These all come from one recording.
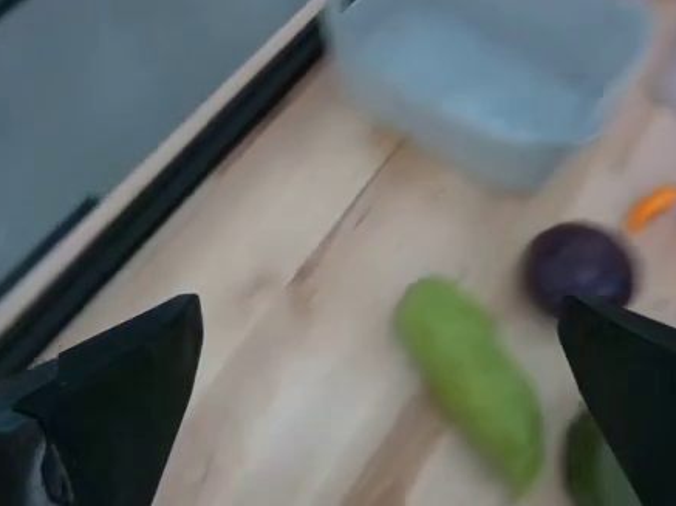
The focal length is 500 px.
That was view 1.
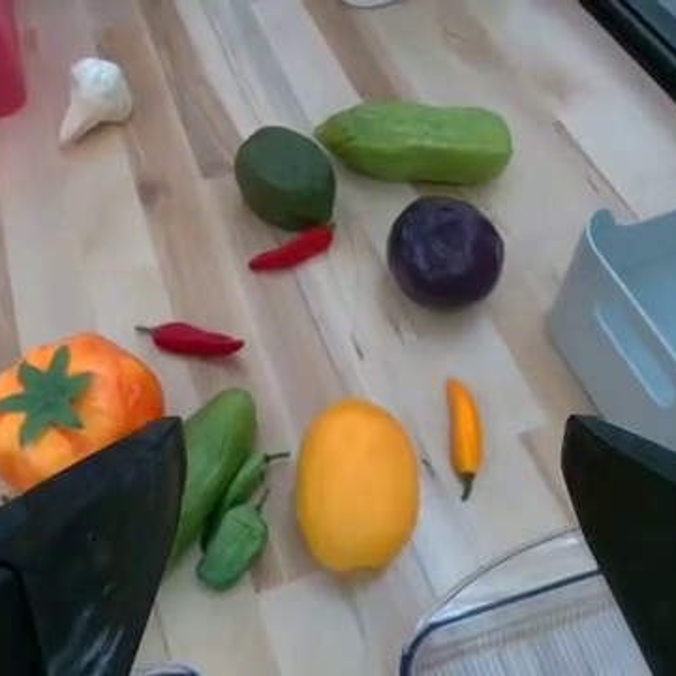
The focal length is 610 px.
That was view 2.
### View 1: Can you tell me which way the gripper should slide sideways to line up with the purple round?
right

